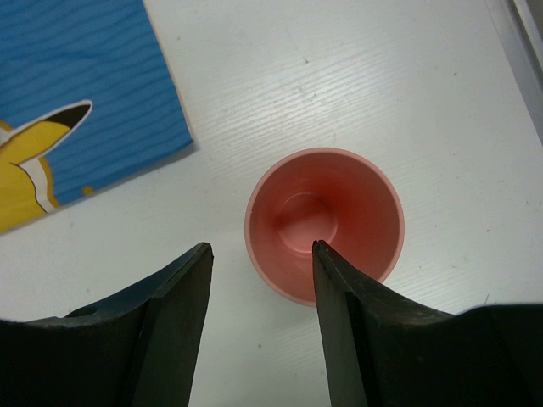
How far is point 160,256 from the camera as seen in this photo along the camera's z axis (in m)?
0.309

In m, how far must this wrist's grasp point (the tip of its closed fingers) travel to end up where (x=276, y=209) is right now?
0.150

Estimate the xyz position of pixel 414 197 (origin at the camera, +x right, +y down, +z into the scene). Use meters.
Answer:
(0.129, -0.007, 0.306)

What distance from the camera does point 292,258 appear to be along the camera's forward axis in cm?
29.6

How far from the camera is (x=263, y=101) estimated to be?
312mm

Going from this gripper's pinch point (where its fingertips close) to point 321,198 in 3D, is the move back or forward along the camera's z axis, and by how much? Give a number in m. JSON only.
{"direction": "forward", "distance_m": 0.153}

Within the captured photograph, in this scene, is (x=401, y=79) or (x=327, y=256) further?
(x=401, y=79)

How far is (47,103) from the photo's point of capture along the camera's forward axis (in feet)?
1.017

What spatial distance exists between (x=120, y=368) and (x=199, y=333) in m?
0.062

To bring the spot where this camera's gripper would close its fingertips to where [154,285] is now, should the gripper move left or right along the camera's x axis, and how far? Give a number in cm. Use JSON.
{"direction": "left", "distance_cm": 2.8}

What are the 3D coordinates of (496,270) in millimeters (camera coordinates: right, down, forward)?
(204, 59, 303)

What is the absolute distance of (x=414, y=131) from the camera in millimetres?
309

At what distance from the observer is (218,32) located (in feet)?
1.034

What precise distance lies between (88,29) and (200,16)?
10.4 centimetres

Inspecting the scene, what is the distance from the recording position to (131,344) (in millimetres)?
66

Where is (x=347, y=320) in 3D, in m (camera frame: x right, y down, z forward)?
(0.017, 0.026, 0.077)

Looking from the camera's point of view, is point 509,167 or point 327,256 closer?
point 327,256

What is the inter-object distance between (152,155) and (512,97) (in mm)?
335

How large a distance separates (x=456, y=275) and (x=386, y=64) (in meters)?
0.205

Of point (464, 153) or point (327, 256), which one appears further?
point (464, 153)

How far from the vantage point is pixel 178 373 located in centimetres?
9.6

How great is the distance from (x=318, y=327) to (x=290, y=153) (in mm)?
162

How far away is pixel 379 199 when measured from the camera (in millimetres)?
196

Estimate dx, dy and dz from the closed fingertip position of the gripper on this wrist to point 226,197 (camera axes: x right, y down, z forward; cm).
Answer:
(-3.8, -2.7, 16.1)
